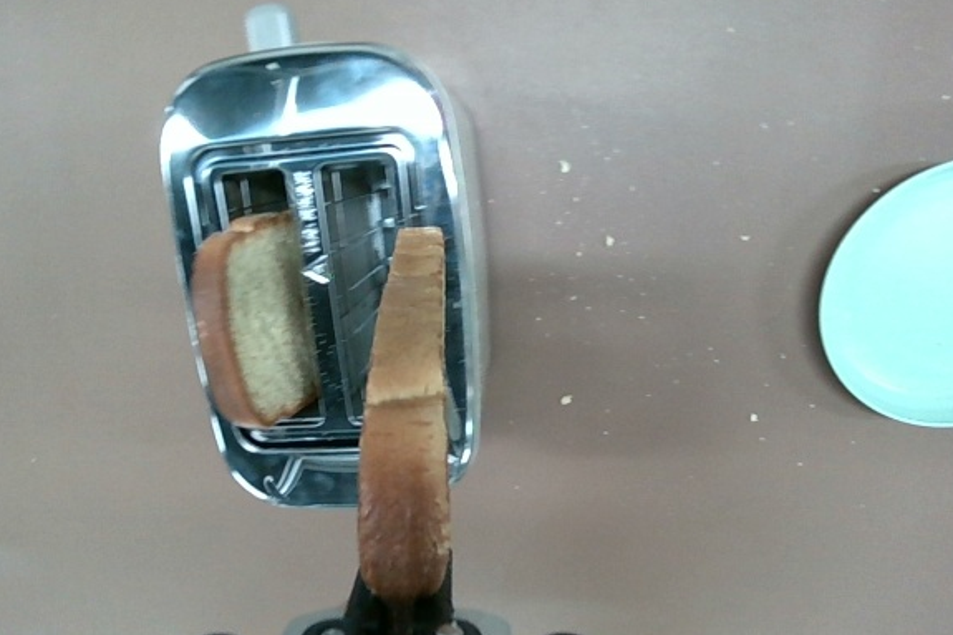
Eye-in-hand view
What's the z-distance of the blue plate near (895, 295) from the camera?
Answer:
Roughly 467 millimetres.
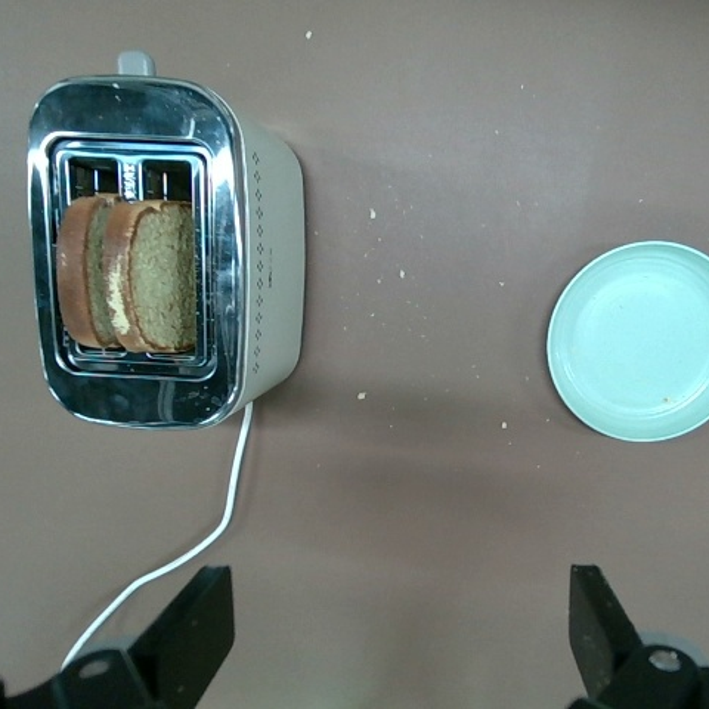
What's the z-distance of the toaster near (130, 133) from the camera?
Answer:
Roughly 384 millimetres.
